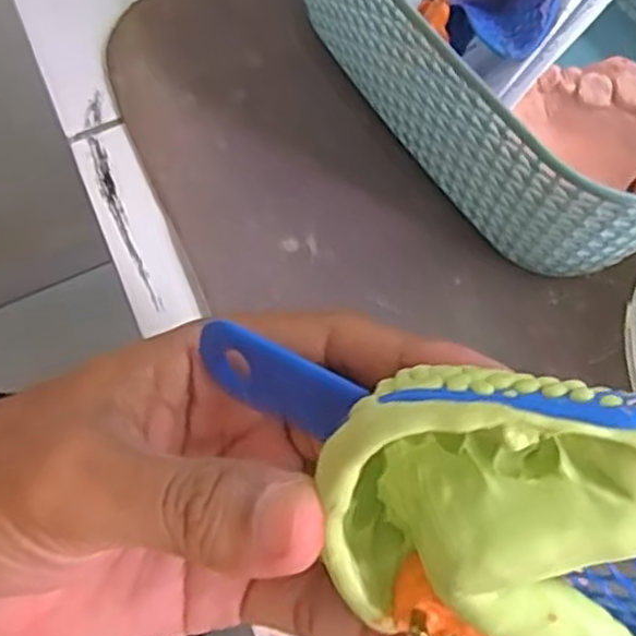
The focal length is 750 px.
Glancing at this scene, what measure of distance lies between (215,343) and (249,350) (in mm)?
10

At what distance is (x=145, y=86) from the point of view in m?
0.269

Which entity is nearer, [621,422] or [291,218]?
[621,422]

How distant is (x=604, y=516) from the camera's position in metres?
0.127

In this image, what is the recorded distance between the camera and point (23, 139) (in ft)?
2.296

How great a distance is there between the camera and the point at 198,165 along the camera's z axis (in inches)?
10.29

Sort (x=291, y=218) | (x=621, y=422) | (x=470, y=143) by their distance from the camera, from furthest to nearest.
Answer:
1. (x=291, y=218)
2. (x=470, y=143)
3. (x=621, y=422)

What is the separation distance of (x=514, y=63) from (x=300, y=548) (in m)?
0.152

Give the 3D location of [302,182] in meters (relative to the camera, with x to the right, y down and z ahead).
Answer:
(-0.005, -0.049, 0.261)

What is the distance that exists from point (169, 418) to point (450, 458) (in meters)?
0.073

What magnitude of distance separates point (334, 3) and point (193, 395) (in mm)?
130

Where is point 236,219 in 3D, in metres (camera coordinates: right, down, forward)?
(-0.028, -0.035, 0.260)

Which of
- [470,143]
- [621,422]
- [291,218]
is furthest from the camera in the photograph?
[291,218]

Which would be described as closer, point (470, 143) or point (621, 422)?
point (621, 422)

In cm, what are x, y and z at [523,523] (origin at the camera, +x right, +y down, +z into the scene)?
(3.4, 3.2, 13.0)

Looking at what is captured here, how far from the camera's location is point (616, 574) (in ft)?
0.443

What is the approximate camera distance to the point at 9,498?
6.43 inches

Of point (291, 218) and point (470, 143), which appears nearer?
point (470, 143)

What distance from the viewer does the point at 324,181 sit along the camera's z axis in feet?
0.857

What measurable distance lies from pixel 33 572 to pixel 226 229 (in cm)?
12.5

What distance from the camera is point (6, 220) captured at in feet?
2.507

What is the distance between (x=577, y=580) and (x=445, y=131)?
0.125m

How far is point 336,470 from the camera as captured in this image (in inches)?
5.57
